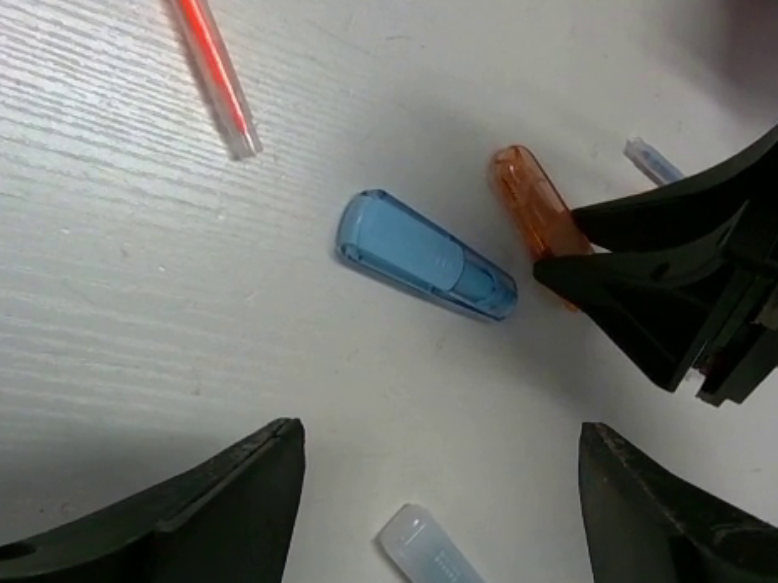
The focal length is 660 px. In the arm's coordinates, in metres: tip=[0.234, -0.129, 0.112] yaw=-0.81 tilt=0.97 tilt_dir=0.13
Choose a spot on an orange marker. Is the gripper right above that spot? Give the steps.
Orange marker: at (212, 41)
Where the gripper would land: (256, 374)
Offset right in the picture ≈ -0.012 m
Offset up in the picture ≈ 0.104 m
Picture right, in the arm's axes = (cos(yaw), sin(yaw)) = (cos(-0.81), sin(-0.81)) = (0.689, -0.724)
Picture up, in the arm's axes = (-sin(yaw), cos(yaw)) = (0.724, 0.689)
Move = offset right * picture right + offset up * picture up = -0.012 * (0.689, -0.724) + 0.104 * (0.724, 0.689) = (0.067, 0.080) m
Target = tip + move = (0.234, -0.129) + (0.067, 0.080) = (0.301, -0.049) m
Length of the move = sqrt(0.067^2 + 0.080^2) = 0.104 m
Lined up (within 0.02 m)? 0.104 >= 0.02, so no
